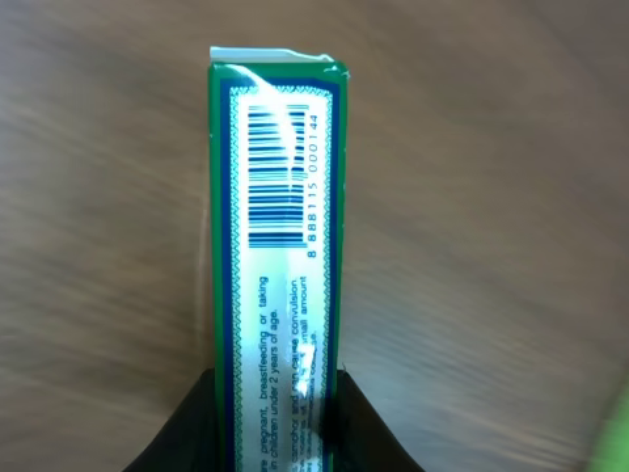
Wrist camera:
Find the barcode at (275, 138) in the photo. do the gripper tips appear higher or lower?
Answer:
lower
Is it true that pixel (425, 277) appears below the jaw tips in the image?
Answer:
no
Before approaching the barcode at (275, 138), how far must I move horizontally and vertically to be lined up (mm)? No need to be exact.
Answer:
0 to the left; 57 up
